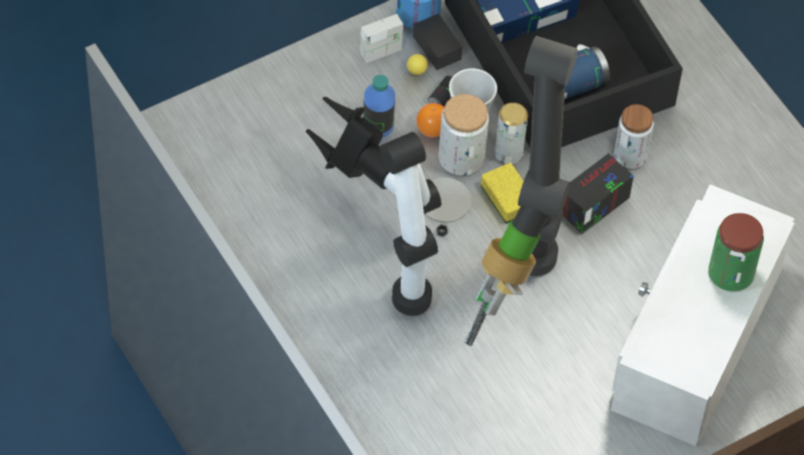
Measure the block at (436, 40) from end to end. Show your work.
True size ≈ 10.3 cm
Edges: (422, 20), (452, 63)
Apparent size = √((452 − 422)² + (63 − 20)²) = 52 px
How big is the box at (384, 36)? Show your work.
True size ≈ 8.6 cm
Edges: (361, 46), (402, 30)
Apparent size = √((402 − 361)² + (46 − 30)²) = 44 px
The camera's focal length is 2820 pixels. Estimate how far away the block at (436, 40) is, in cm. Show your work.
Depth = focal length × true size / apparent size = 2820 × 10.3 / 52 = 558.6 cm
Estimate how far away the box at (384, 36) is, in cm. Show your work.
Depth = focal length × true size / apparent size = 2820 × 8.6 / 44 = 551.2 cm
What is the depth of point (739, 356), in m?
5.064
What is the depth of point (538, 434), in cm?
498.4
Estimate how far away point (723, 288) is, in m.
4.962
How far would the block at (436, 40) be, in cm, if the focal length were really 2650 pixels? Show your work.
Depth = focal length × true size / apparent size = 2650 × 10.3 / 52 = 524.9 cm
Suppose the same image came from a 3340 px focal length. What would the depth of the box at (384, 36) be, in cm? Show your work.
Depth = focal length × true size / apparent size = 3340 × 8.6 / 44 = 652.8 cm
